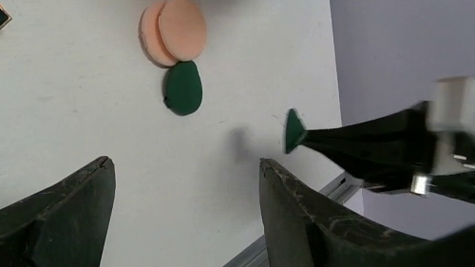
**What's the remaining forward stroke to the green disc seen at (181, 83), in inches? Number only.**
6.8

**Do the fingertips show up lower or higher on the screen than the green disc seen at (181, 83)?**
lower

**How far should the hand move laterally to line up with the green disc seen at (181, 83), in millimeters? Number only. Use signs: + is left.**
12

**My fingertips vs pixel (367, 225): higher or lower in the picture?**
higher

